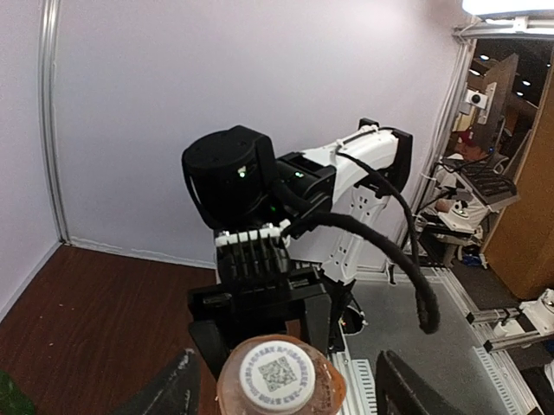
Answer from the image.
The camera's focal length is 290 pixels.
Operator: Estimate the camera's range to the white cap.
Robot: about 4 inches
